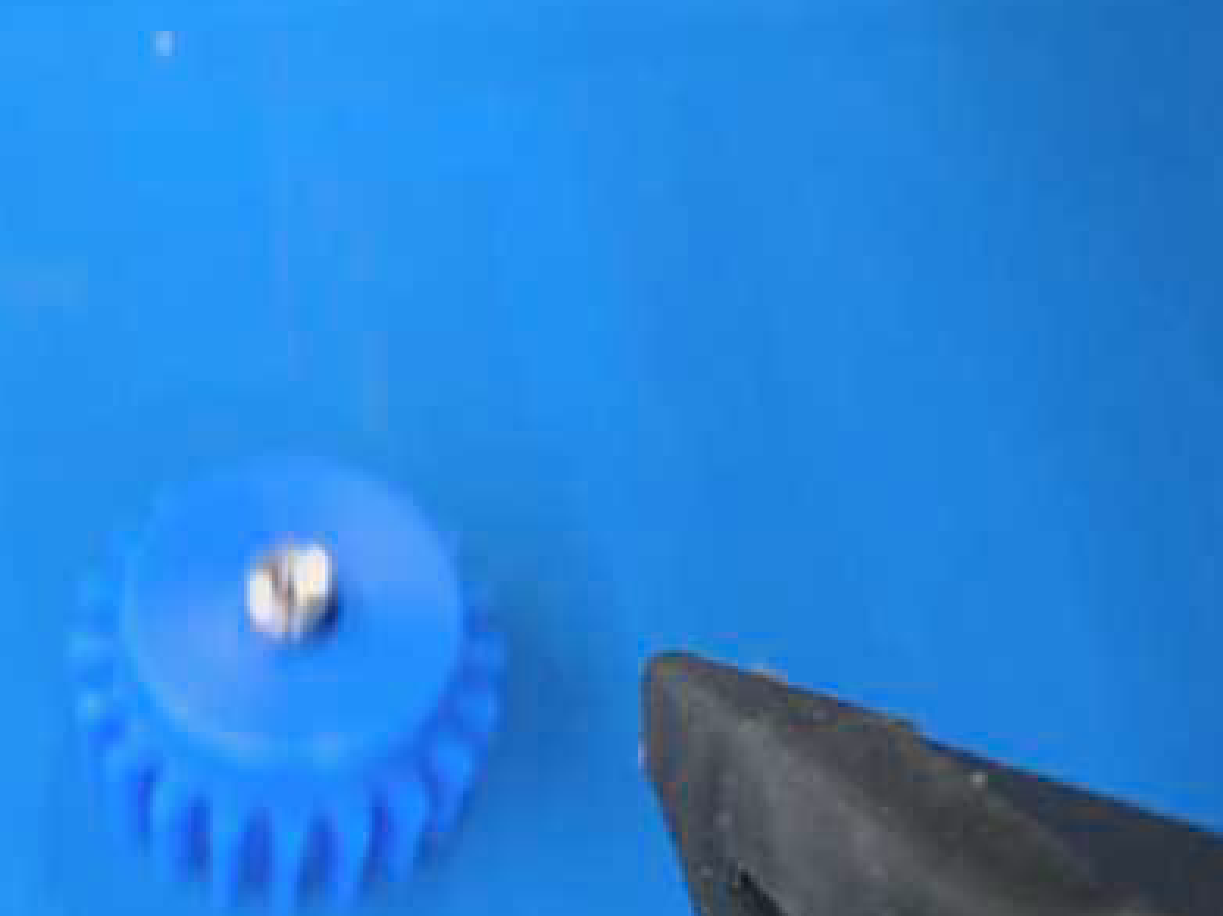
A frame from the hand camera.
The small gear near (286, 651) has a width of 2.5 inches.
